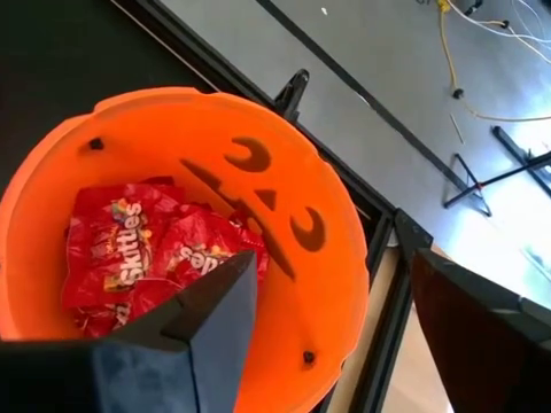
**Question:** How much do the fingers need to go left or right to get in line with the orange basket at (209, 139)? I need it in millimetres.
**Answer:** 69 millimetres to the left, more or less.

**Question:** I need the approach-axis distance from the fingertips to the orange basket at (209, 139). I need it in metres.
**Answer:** Around 0.138 metres to go.

